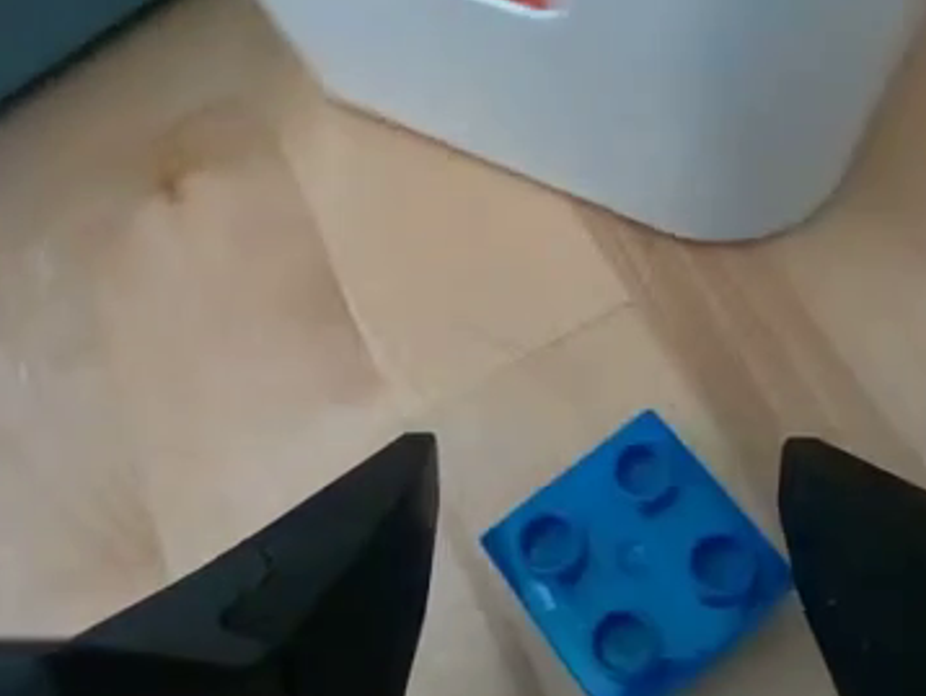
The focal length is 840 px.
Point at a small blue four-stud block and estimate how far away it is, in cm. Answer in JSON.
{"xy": [635, 565], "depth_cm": 11.9}
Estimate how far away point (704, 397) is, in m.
0.145
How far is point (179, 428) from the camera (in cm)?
15.9
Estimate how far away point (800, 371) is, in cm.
14.4
